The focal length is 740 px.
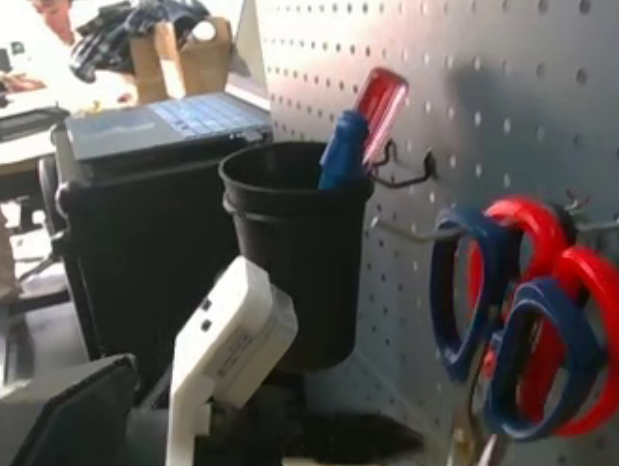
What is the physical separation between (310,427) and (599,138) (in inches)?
6.31

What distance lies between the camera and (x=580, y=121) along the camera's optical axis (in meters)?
0.285

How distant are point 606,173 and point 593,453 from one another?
0.403 feet

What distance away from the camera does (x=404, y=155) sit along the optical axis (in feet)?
1.439

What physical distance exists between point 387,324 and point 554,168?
0.770ft

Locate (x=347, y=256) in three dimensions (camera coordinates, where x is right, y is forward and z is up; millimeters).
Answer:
(23, 438, -15)

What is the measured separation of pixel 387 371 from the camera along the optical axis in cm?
53.2

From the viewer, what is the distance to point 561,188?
0.300 m

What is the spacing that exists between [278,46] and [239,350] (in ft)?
1.415

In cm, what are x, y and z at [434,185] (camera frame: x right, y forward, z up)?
(6.8, 40.7, 2.5)

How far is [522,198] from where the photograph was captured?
32.6 cm

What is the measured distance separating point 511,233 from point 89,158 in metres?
0.593

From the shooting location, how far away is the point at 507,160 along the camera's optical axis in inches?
13.26

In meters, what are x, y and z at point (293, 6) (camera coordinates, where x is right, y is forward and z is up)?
(-0.012, 0.597, 0.174)

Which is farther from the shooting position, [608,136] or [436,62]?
[436,62]

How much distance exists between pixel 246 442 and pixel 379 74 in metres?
0.208

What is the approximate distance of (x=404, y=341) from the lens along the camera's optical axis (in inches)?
19.22

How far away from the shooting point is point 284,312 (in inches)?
10.69

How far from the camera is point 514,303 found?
280mm

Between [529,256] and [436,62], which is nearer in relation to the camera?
[529,256]
